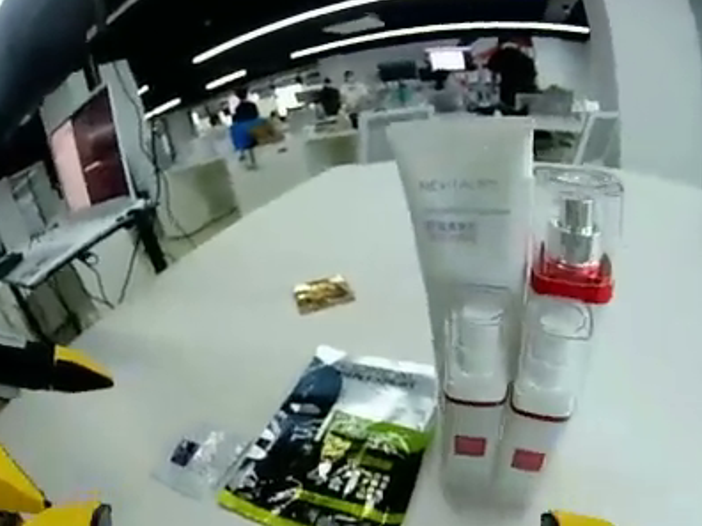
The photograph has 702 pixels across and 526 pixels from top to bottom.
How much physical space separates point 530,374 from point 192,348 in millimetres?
348

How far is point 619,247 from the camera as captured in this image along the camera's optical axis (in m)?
0.429

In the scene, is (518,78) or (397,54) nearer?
(518,78)

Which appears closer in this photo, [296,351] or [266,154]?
[296,351]

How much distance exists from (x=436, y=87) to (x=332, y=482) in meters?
4.483

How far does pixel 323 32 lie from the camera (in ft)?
14.134

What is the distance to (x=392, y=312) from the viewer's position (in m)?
0.368

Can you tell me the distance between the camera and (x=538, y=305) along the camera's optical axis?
13.1cm

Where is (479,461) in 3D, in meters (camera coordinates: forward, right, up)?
(0.152, 0.063, -0.091)

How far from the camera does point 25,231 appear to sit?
10.175ft

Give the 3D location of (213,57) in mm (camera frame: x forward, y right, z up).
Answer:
(4238, -1713, 2849)

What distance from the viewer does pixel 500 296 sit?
0.142m

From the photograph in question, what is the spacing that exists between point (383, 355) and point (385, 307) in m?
0.076

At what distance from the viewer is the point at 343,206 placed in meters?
0.752

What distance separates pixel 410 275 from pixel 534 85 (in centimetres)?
421.3

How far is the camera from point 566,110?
3.021m

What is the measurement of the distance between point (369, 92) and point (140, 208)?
4.480 m

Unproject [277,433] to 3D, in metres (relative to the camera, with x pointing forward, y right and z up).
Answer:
(0.240, -0.051, -0.119)

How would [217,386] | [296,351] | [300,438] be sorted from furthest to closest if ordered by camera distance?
[296,351]
[217,386]
[300,438]

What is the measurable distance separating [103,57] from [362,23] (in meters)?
3.228

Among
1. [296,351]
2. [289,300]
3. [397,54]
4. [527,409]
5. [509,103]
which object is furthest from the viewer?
[397,54]

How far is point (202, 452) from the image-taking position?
234 mm

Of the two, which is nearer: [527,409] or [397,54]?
[527,409]
